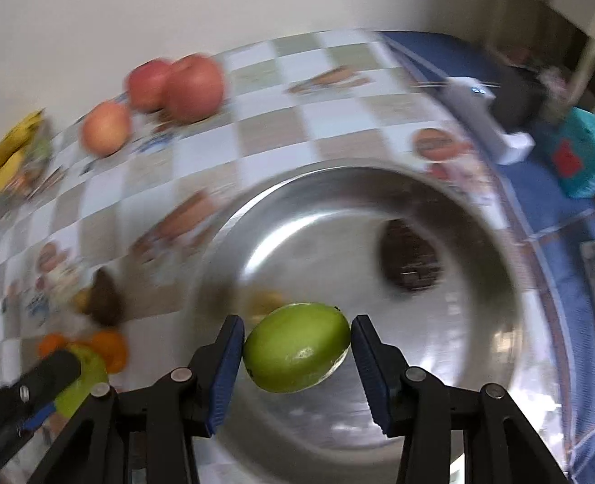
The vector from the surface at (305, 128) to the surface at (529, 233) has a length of twenty-three centimetres.
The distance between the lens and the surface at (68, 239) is twenty-four centimetres.
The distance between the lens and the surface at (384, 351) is eight centimetres.
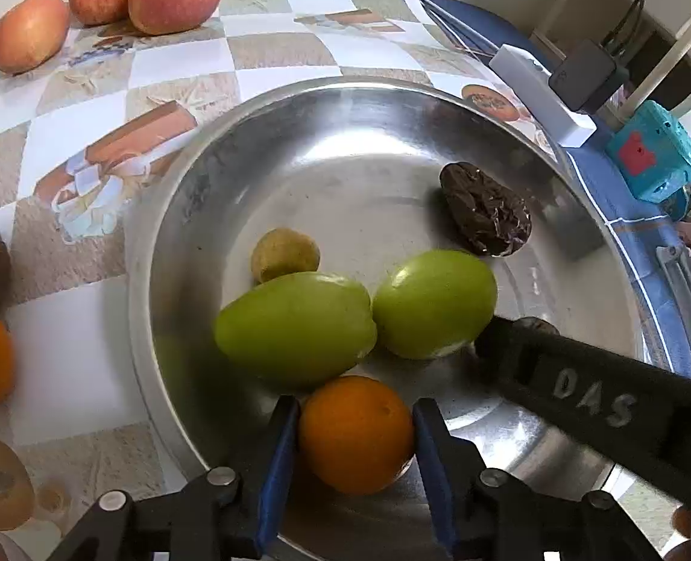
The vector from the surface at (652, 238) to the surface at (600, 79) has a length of fifteen centimetres.
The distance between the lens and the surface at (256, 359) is eleven centimetres.
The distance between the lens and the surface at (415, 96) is eighteen centimetres.
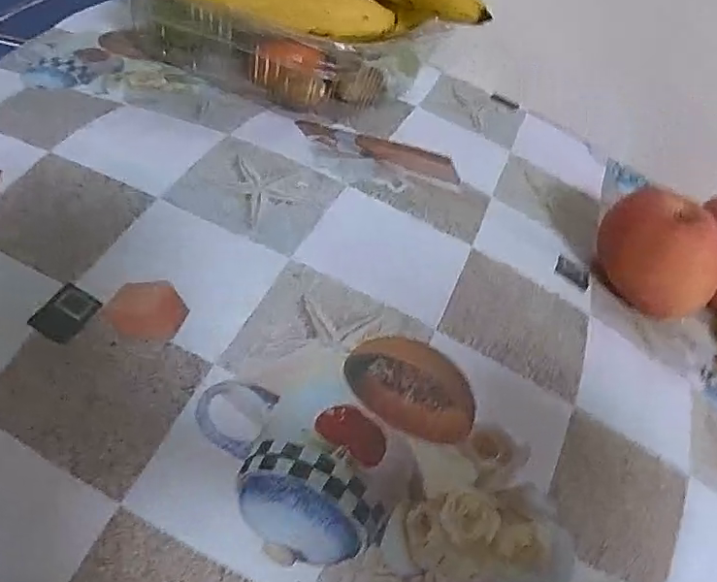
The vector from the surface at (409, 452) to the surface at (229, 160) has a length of sixteen centimetres.
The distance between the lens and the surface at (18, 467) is sixteen centimetres.
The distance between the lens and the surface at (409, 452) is twenty centimetres.
